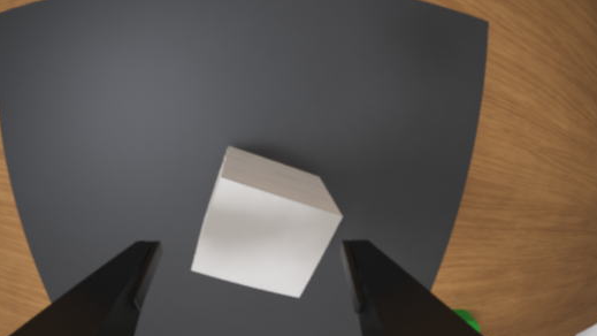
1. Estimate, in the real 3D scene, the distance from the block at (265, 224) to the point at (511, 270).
Approx. 11.2 inches.
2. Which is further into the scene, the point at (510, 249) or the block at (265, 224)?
The point at (510, 249).
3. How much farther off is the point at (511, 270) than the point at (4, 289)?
Approx. 3.1 inches.
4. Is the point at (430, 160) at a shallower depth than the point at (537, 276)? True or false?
True.
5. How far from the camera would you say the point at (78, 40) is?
Approx. 5.4 inches.
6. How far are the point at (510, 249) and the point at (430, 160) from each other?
Approx. 6.0 inches.
